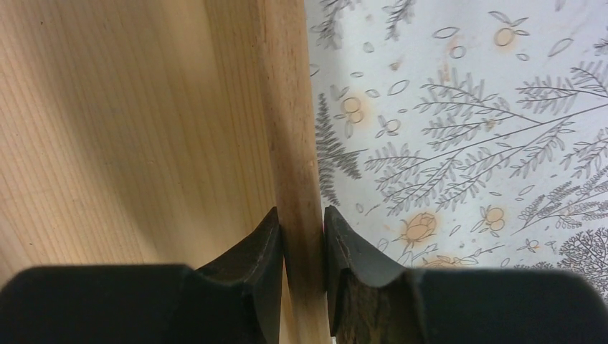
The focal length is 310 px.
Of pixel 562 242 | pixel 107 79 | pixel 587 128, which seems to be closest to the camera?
pixel 107 79

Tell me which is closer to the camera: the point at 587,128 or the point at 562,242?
the point at 587,128

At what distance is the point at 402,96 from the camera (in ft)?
0.502

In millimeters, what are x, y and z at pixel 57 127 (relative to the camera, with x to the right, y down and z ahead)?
(-124, -24, 151)

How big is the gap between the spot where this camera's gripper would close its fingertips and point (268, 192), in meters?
0.028

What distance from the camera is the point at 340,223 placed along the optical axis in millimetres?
116

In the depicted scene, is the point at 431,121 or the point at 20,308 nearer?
the point at 20,308

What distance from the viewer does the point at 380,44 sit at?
0.144 meters

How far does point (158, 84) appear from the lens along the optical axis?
0.145 meters

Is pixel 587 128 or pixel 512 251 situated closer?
pixel 587 128

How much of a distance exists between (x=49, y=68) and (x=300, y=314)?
159 mm

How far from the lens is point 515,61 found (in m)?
0.150

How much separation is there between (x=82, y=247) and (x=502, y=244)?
25.0 cm

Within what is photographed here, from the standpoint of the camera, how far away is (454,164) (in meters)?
0.168

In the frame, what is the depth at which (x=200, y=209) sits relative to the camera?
0.552ft

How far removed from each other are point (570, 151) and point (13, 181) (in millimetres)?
300

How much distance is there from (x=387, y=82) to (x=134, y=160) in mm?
133

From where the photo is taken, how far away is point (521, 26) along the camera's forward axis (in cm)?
14.4

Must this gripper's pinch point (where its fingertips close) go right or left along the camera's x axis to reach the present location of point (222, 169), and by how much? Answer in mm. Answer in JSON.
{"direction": "left", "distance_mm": 43}

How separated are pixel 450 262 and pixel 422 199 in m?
0.051

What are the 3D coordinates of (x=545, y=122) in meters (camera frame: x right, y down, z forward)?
(0.126, -0.028, 0.162)

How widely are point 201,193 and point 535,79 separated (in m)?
0.181

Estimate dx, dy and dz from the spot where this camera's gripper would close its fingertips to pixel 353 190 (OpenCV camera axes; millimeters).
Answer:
(26, -10, 21)

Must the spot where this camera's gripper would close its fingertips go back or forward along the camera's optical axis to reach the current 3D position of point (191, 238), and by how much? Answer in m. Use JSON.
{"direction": "forward", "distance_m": 0.026}

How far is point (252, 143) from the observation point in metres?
0.156

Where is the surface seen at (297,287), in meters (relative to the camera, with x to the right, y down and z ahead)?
(-0.004, 0.045, 0.124)

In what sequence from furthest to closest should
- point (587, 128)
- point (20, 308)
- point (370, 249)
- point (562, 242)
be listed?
point (562, 242)
point (587, 128)
point (370, 249)
point (20, 308)
